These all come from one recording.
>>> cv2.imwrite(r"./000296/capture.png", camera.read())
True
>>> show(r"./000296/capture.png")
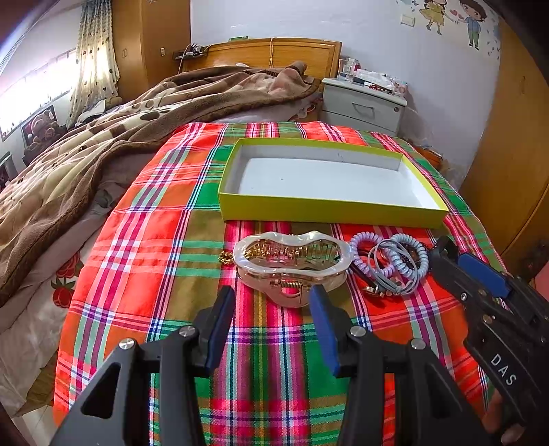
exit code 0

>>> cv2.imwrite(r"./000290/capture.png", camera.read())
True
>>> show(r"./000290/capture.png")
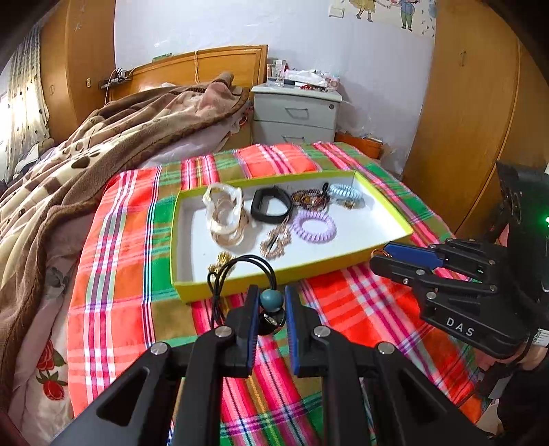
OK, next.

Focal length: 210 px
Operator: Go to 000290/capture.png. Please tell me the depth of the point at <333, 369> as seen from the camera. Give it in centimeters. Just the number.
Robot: 5.6
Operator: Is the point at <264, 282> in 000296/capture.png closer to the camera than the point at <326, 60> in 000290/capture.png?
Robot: Yes
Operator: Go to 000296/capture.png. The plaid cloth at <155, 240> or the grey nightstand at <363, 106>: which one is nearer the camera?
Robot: plaid cloth
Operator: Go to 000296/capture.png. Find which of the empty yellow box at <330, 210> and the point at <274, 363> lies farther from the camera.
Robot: empty yellow box at <330, 210>
